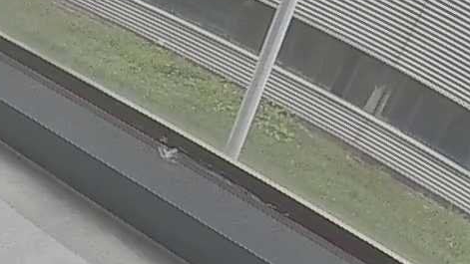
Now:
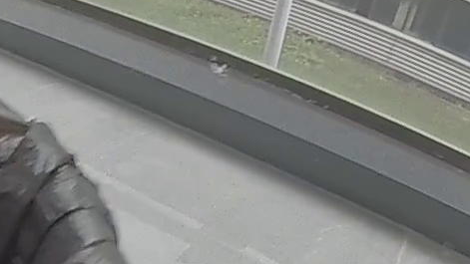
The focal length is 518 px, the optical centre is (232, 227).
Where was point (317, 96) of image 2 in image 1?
[278, 200]
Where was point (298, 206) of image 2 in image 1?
out of view
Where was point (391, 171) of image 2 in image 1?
out of view
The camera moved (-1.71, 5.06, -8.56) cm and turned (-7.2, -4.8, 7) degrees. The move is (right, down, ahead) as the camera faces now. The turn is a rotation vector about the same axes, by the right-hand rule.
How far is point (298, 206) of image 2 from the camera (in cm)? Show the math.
Same point in image 1: out of view, so can't triangulate
Depth ~ 48.5 cm
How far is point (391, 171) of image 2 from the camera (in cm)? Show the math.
Same point in image 1: out of view, so can't triangulate
Depth ~ 47.6 cm
